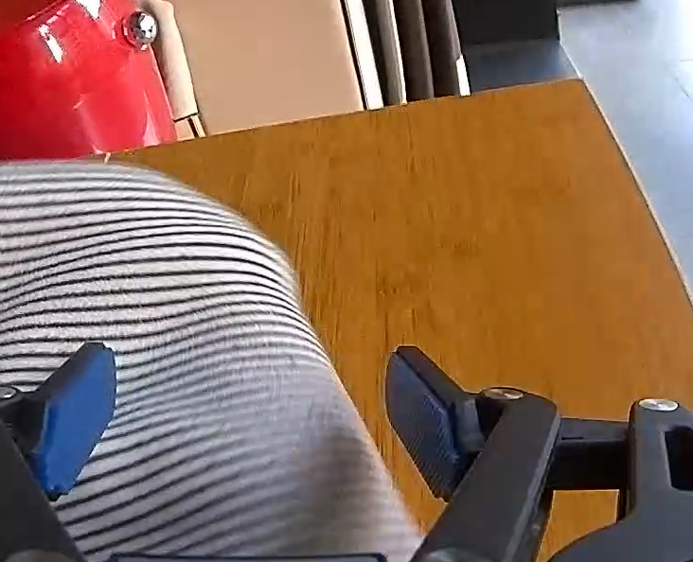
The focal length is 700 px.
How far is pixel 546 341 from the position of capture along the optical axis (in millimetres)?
239

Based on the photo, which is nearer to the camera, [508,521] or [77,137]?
[508,521]

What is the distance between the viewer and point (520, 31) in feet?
4.423

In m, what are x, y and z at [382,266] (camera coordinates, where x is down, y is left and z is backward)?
(-0.006, -0.014, -0.279)

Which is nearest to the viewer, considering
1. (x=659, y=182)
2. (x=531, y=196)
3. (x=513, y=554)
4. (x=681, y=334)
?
(x=513, y=554)

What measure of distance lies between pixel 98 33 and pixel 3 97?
0.106 metres

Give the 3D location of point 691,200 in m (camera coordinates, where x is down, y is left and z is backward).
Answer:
(-0.115, -0.566, -1.046)

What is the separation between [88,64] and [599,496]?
1.826 ft

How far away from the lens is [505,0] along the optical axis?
127.8cm

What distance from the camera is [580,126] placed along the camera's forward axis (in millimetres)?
320

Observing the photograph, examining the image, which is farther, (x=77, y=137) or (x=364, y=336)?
(x=77, y=137)

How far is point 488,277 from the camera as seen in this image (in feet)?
0.869

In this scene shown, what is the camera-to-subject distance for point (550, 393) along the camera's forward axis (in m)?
0.223

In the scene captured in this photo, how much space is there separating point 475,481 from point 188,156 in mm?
315

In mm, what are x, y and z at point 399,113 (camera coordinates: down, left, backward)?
(-85, -28, -355)

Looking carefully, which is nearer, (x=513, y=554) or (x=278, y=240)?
(x=513, y=554)

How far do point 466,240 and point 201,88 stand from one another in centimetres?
61.9

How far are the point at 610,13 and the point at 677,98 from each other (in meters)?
0.369

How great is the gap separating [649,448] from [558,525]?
0.108 metres

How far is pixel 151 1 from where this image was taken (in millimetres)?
696

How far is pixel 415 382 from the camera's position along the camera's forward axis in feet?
0.386

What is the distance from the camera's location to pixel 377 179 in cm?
32.0

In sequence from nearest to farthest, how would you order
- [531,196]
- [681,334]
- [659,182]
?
[681,334] → [531,196] → [659,182]
